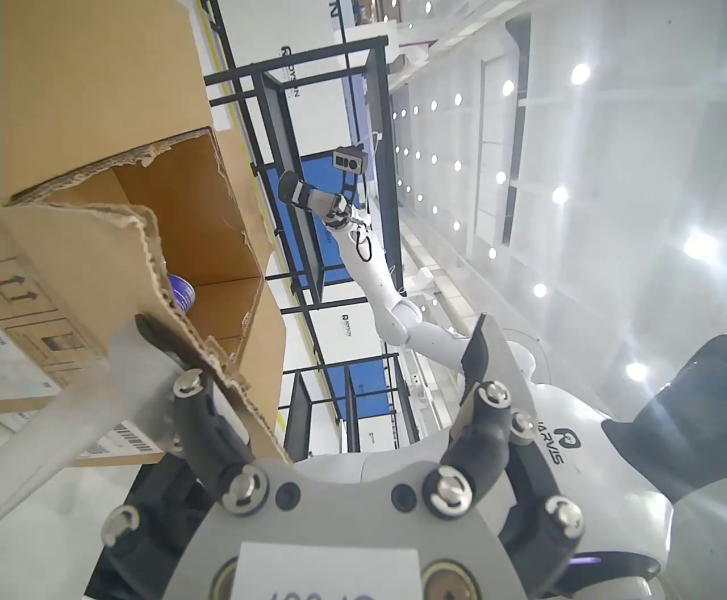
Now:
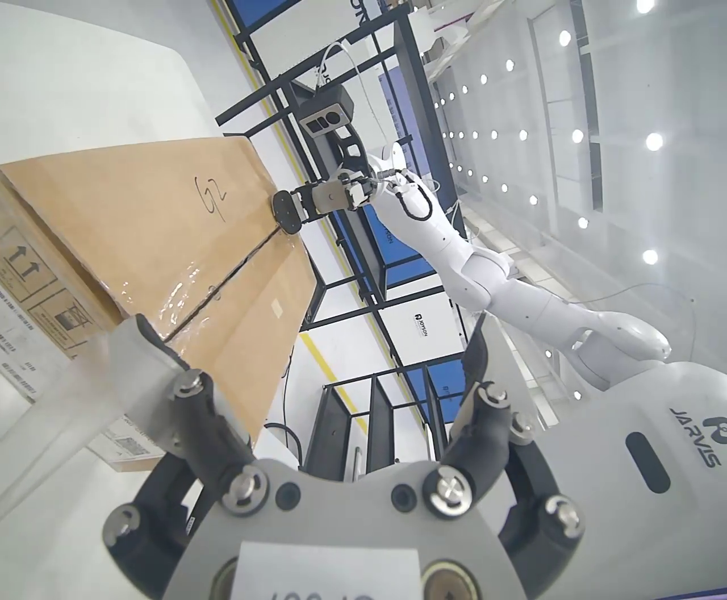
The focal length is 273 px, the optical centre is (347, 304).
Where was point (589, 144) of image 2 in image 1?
[509, 186]
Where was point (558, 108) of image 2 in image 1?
[490, 149]
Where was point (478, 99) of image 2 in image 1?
[426, 122]
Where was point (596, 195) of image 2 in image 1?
[506, 232]
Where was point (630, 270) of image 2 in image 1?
[522, 299]
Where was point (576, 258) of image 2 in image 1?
[483, 281]
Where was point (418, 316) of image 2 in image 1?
[344, 316]
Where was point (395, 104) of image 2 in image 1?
[352, 107]
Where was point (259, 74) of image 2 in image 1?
[219, 38]
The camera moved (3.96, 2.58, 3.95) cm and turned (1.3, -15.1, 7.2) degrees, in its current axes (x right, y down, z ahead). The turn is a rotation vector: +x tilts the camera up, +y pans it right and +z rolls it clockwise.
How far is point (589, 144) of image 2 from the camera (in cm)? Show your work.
In image 1: (509, 186)
Lens distortion: too large to triangulate
Estimated depth ≈ 345.4 cm
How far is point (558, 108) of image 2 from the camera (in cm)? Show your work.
In image 1: (490, 149)
Lens distortion: too large to triangulate
Estimated depth ≈ 354.8 cm
